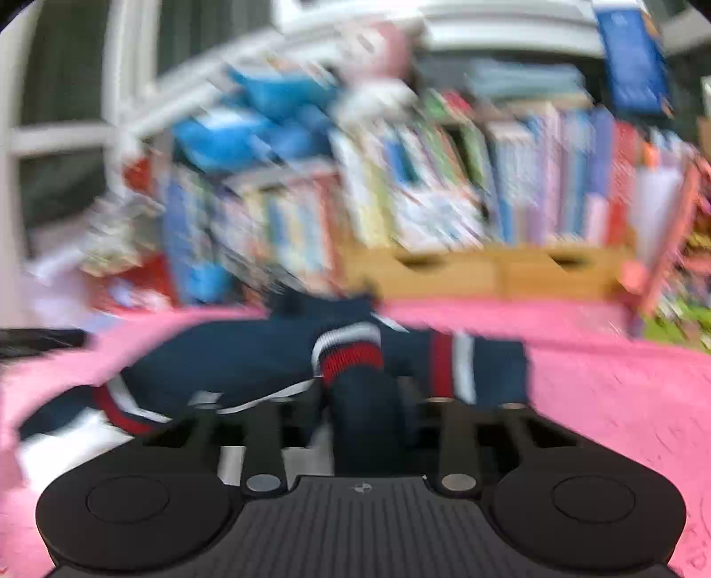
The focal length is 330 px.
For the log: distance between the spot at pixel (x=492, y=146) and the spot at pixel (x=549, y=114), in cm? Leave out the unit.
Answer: 11.6
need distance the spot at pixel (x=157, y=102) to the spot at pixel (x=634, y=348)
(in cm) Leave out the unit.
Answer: 115.7
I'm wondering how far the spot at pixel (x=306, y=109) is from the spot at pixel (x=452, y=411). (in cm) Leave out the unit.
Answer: 55.7
